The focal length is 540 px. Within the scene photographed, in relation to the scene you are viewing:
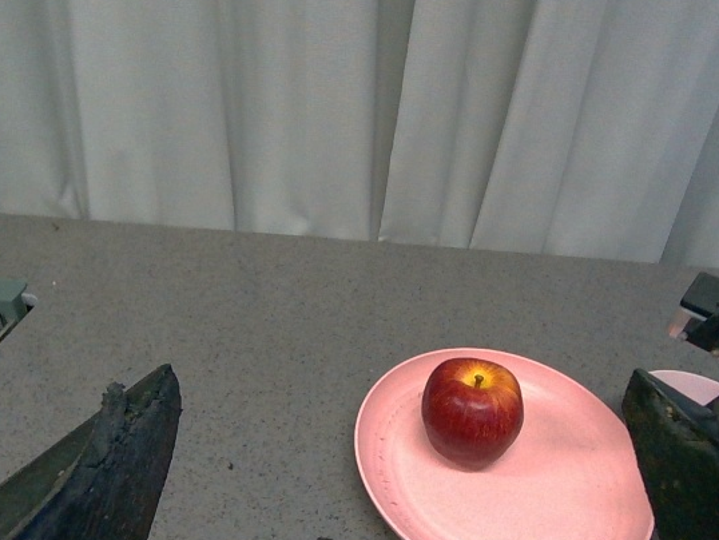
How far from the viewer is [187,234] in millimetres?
735

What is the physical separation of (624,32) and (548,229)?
25.1 centimetres

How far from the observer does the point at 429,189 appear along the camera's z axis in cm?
70.2

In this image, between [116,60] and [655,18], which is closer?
[655,18]

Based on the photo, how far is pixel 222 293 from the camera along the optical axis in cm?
62.1

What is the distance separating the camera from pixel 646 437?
9.3 centimetres

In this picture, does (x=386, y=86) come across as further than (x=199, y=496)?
Yes

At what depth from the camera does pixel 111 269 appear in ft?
2.138

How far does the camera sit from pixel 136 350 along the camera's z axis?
527 millimetres

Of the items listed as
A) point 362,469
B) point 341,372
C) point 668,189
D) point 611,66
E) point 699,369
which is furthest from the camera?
point 668,189

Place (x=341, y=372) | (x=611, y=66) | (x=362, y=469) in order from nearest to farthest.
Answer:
(x=362, y=469) → (x=341, y=372) → (x=611, y=66)

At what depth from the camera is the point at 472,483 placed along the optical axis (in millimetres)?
409

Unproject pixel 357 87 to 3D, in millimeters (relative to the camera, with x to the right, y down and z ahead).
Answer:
(-3, -217, 641)

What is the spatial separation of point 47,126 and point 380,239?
1.546ft

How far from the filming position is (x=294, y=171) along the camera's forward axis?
71.1 cm

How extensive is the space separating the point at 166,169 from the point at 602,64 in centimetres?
55.4

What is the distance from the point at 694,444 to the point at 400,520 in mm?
324

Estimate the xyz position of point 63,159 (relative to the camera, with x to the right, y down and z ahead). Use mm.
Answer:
(-414, -154, 737)

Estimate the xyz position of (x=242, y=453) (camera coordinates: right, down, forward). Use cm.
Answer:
(-9.5, 14.9, 42.6)

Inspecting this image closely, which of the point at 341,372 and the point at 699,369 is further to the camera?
the point at 699,369

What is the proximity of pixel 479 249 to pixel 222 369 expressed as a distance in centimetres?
40.4

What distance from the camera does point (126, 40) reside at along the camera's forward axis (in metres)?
0.629

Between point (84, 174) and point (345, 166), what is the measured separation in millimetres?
366
